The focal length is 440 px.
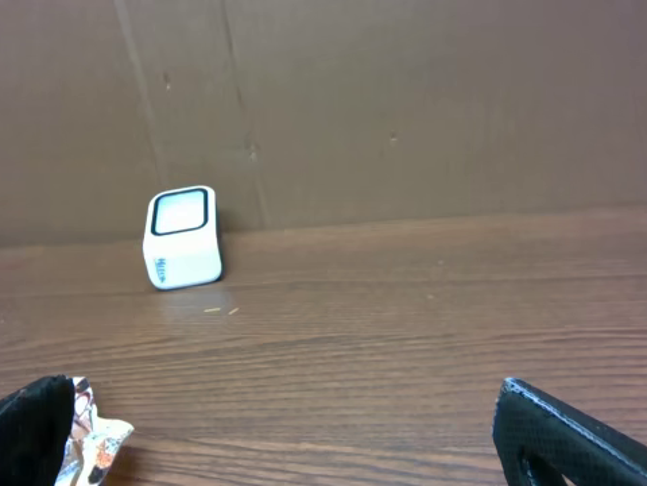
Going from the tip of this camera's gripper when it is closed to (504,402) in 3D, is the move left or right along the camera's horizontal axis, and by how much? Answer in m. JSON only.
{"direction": "right", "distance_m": 0.047}

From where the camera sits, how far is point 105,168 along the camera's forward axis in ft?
2.105

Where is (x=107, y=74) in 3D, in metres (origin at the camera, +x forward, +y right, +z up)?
(0.578, -0.301, 0.234)

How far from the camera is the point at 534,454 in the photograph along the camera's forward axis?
0.085 m

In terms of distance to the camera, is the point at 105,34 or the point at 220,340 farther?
the point at 105,34

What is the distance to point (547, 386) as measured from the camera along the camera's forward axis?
338 mm

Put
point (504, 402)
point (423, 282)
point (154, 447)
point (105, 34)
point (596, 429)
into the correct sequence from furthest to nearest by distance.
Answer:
point (105, 34) → point (423, 282) → point (154, 447) → point (504, 402) → point (596, 429)

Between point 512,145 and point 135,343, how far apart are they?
1.669 feet

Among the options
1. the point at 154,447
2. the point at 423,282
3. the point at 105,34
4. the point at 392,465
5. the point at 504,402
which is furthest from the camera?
the point at 105,34

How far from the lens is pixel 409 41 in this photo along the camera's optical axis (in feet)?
1.747

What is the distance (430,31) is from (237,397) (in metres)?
0.457

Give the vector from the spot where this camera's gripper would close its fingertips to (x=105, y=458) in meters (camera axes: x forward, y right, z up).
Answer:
(0.177, -0.132, -0.106)

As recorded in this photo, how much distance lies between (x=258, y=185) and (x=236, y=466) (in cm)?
41.4

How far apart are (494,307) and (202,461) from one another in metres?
0.293

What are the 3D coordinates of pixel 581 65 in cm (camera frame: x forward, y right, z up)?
(53.1, 29.6, 20.5)

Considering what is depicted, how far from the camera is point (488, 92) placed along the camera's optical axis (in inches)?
21.72

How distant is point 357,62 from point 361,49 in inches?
0.63

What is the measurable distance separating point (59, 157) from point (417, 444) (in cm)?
64.1

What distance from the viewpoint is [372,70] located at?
21.66 inches

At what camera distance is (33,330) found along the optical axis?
1.544ft

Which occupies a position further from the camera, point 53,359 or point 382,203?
point 382,203

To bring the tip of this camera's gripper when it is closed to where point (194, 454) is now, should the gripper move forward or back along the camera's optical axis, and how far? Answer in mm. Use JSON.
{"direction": "forward", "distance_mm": 212}

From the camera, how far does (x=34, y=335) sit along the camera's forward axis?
462 mm

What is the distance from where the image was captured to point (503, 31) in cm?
52.1

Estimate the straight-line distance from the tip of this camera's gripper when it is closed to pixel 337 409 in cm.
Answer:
25.8

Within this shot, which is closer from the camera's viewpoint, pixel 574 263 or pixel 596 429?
pixel 596 429

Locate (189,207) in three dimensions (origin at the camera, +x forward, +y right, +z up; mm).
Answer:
(545, -172, 46)
